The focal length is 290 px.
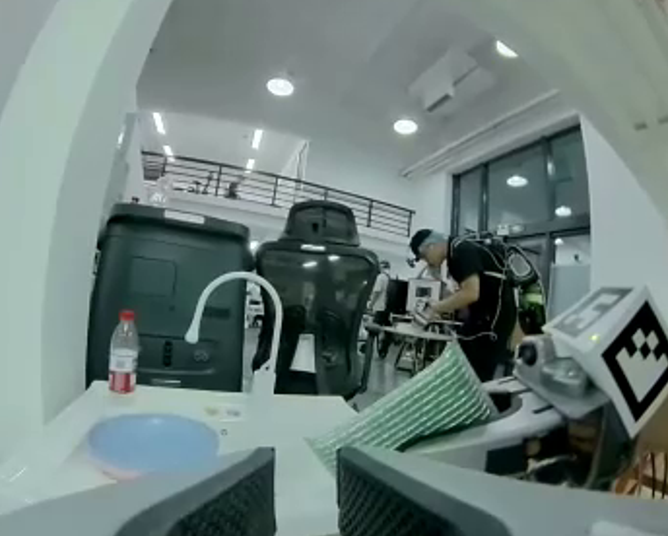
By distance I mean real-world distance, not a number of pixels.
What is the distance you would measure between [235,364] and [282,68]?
6.337m

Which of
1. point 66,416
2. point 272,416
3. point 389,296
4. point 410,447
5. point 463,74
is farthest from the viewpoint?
point 463,74

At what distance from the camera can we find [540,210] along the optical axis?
17.725 ft

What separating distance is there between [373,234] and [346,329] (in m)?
6.512

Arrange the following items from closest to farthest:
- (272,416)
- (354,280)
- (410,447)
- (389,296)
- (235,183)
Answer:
(410,447) < (272,416) < (354,280) < (389,296) < (235,183)

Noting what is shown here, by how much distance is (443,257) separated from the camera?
203.1cm

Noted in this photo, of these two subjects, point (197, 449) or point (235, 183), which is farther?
point (235, 183)

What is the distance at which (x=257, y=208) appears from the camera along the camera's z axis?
22.009 feet

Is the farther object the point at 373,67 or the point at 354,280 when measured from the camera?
the point at 373,67

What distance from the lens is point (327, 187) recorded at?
7.235 meters

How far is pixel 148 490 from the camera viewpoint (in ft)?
0.173

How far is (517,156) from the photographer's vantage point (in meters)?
6.040

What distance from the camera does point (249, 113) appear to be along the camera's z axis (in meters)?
6.518

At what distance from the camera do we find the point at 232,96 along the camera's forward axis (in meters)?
6.026

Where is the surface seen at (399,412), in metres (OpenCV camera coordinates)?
(0.044, 0.094, 0.177)

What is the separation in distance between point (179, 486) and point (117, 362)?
679 millimetres

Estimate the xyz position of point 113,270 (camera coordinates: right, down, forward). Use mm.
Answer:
(-728, -8, 823)

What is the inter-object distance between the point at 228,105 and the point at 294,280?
6.730 m

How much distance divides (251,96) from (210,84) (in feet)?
3.059

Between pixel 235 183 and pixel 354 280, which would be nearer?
pixel 354 280

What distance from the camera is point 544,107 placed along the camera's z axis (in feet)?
15.619

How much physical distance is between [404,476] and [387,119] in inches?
305.60

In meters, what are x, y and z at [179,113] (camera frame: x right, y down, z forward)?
(-3.557, -3.779, 6.125)
